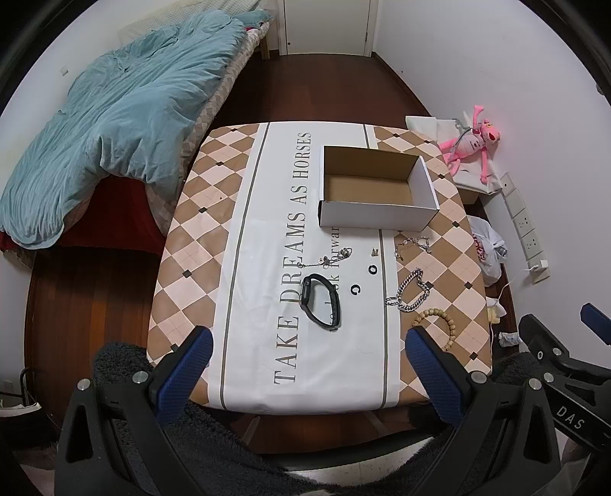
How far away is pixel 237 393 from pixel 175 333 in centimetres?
13.0

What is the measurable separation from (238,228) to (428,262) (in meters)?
0.32

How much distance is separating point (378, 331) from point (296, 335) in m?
0.11

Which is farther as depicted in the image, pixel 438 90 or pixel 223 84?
pixel 438 90

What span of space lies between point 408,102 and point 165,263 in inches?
69.18

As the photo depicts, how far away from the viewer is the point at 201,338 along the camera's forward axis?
0.314 feet

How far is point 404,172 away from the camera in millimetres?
387

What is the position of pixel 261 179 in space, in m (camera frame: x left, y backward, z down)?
(0.083, -0.413, -0.148)

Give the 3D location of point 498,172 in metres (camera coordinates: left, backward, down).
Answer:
(-0.792, -0.674, -0.360)

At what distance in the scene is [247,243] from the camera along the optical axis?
1.186ft

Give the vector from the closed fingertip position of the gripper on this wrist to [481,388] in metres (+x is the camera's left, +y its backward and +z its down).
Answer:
(-0.061, 0.075, 0.010)

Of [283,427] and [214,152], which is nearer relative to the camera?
[214,152]

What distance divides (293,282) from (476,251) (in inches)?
13.22

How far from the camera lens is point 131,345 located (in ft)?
0.96

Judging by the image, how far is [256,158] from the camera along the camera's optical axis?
1.429 ft

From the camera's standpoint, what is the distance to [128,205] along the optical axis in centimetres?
45.1

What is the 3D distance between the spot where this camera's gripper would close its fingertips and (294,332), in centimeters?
19.0

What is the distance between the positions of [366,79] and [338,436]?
2.19 meters

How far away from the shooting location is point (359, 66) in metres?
1.54

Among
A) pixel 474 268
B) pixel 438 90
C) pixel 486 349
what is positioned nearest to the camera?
pixel 486 349

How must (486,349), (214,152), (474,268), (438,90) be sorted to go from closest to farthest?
(486,349), (474,268), (214,152), (438,90)

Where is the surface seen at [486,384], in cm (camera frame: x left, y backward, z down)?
(-6.5, -5.6, 4.5)

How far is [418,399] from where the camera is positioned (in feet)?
0.87

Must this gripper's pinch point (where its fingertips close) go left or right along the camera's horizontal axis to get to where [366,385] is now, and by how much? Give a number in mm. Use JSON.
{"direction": "right", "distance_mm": 82}

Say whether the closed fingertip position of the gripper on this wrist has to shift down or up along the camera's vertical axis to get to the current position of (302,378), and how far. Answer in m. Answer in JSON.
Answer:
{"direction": "down", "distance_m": 0.124}

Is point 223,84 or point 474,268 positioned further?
point 223,84

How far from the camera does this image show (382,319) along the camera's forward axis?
1.027 ft
